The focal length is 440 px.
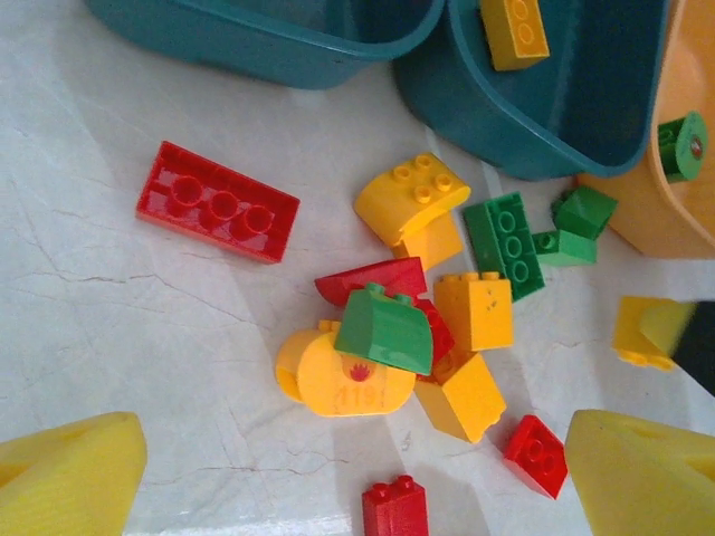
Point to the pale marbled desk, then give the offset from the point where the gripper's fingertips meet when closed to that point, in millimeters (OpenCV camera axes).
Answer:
[101,324], offset (-107, -12, 92)

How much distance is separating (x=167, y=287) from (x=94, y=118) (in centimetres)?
7.9

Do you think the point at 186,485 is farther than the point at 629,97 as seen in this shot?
No

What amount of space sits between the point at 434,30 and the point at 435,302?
0.483 feet

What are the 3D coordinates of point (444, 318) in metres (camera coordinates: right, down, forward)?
(0.055, 0.029, 0.258)

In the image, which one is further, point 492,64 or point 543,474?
point 492,64

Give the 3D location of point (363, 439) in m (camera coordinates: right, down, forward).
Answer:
(0.007, 0.093, 0.239)

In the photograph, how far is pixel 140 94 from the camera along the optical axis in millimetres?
198

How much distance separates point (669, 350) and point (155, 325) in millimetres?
278

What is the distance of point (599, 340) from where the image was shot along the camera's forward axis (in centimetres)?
33.9

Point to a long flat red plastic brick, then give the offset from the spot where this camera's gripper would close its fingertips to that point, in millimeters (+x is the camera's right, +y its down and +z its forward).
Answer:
[218,201], offset (-59, -65, 99)

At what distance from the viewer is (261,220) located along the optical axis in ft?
0.655

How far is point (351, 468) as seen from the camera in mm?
234

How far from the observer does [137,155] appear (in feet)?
0.643

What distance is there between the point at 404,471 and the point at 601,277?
0.728 feet

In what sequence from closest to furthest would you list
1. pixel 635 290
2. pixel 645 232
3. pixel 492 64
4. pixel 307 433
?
pixel 307 433
pixel 492 64
pixel 645 232
pixel 635 290

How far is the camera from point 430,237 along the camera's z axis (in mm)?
249

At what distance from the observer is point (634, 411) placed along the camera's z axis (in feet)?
1.160

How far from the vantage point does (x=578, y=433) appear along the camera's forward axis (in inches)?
3.51
